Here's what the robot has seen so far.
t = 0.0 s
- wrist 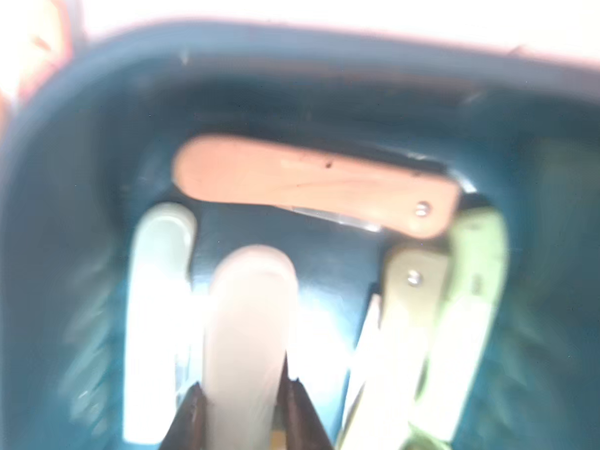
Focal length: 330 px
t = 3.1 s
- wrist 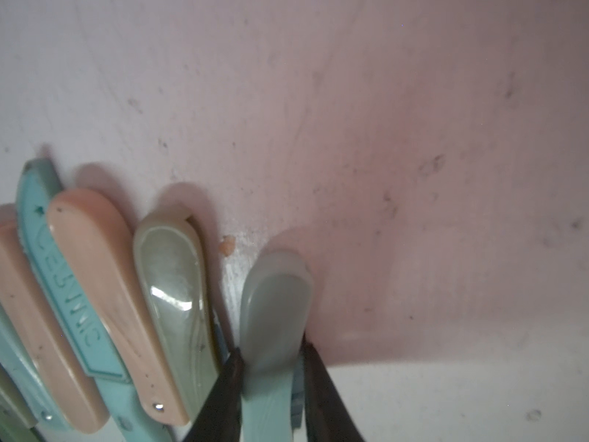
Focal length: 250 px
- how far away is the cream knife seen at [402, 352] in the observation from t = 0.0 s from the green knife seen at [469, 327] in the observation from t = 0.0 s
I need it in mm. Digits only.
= 25
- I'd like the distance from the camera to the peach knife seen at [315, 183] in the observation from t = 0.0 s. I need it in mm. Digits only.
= 122
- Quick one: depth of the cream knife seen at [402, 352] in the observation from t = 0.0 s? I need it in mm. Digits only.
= 140
